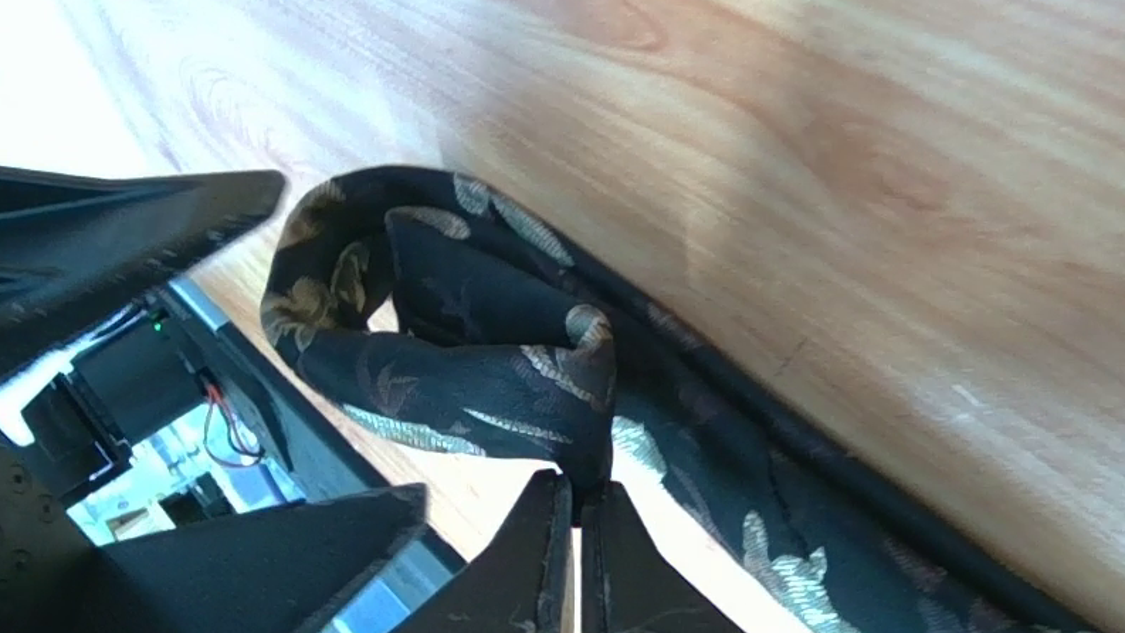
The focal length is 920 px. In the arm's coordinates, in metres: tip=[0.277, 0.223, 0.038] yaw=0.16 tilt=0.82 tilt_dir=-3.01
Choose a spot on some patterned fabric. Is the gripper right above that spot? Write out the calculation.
Patterned fabric: at (536, 368)
Spot straight below the gripper: (663, 425)
Error right in the picture ≈ -0.010 m
Error up in the picture ≈ 0.022 m
Picture right, in the arm's axes = (cos(yaw), sin(yaw)) = (cos(0.16), sin(0.16)) = (0.987, 0.159)
Picture up, in the arm's axes = (-sin(yaw), cos(yaw)) = (-0.159, 0.987)
Move = error right · picture right + error up · picture up = -0.010 · (0.987, 0.159) + 0.022 · (-0.159, 0.987) = (-0.013, 0.020) m
Goal = tip + move = (0.277, 0.223) + (-0.013, 0.020) = (0.264, 0.243) m
Distance to move = √((-0.013)² + 0.020²) = 0.024 m
Lined up (within 0.02 m)? 0.024 ≥ 0.02, so no
